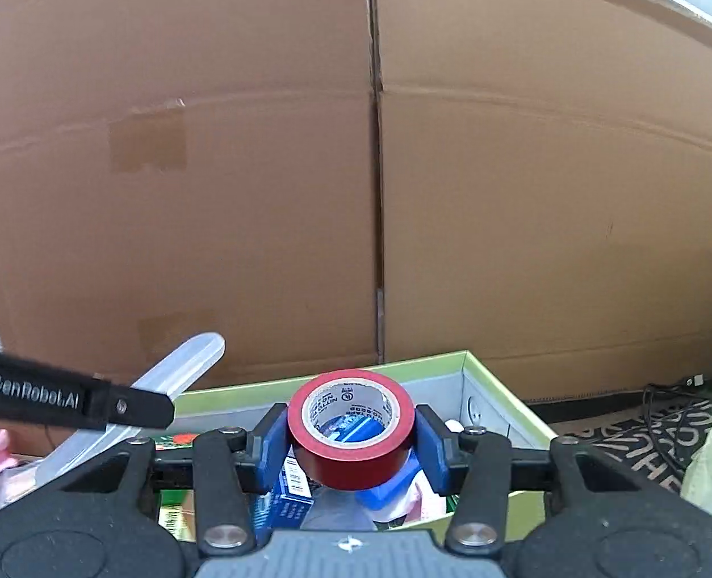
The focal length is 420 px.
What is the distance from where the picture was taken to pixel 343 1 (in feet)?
0.89

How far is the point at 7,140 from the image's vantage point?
255 mm

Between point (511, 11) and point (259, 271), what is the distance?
1.008ft

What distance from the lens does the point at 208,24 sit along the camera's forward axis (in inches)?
10.35

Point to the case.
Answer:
[168, 380]

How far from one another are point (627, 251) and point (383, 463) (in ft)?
1.18

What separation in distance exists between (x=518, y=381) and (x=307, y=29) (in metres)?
0.36

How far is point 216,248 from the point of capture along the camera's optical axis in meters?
0.31

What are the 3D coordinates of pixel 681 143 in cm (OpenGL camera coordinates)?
(34.0, 15.7, -32.5)

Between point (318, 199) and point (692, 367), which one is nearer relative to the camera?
point (318, 199)

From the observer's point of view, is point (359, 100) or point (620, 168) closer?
point (359, 100)

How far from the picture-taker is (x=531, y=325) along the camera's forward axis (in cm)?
36.1

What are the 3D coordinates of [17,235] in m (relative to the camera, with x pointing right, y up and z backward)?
(-0.294, 0.052, -0.279)

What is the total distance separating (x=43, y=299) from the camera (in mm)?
299

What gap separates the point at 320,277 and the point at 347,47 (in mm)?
183

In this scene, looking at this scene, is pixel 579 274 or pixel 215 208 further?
pixel 579 274

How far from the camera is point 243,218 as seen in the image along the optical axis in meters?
0.31

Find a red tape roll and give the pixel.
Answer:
[352, 429]

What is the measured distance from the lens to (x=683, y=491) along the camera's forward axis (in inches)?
9.52
